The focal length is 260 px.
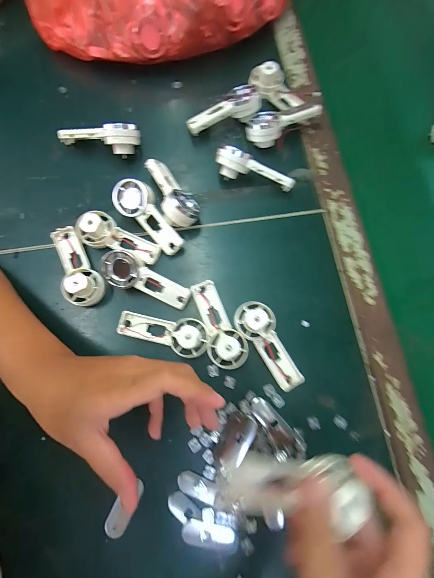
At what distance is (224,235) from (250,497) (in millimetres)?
245

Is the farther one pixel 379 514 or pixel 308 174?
pixel 308 174

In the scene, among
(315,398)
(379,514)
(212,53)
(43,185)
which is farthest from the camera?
(212,53)

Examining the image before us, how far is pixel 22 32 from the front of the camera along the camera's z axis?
0.39 m

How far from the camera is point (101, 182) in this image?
0.32 meters

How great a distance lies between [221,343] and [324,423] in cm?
13.2

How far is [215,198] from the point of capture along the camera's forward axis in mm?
323

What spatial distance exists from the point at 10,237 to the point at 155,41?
0.974ft

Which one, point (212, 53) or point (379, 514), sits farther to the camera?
point (212, 53)

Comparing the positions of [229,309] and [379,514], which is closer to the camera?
[379,514]

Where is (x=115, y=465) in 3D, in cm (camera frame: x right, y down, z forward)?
(-6.9, 11.9, 17.8)

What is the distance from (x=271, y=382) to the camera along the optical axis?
0.27 meters

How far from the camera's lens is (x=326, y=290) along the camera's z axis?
11.82 inches

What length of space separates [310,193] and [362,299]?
5.67 inches

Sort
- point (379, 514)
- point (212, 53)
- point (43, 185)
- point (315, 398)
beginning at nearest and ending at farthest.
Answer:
point (379, 514), point (315, 398), point (43, 185), point (212, 53)

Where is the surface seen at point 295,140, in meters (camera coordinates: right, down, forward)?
(0.103, -0.193, 0.343)

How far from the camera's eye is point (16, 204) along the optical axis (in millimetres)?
314

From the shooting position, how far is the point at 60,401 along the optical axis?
0.615 ft

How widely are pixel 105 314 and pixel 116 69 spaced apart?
327 mm

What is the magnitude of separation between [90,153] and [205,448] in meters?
0.37

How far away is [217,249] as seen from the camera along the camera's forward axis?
309mm

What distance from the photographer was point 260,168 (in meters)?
0.30

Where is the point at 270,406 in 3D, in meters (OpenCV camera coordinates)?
(0.054, 0.120, 0.268)
